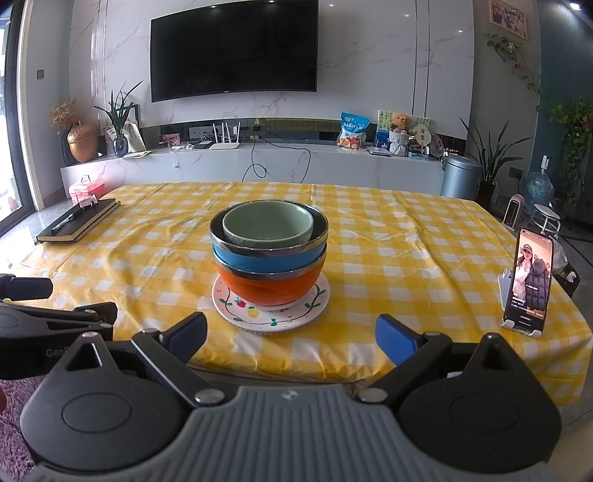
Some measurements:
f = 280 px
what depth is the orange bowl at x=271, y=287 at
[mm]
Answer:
279 millimetres
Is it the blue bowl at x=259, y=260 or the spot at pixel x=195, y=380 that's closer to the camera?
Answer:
The spot at pixel x=195, y=380
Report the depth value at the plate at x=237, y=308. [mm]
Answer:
330 millimetres
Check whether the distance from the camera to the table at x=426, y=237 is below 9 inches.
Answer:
No
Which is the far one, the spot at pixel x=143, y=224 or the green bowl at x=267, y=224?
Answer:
The spot at pixel x=143, y=224
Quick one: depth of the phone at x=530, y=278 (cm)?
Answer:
29.6 centimetres
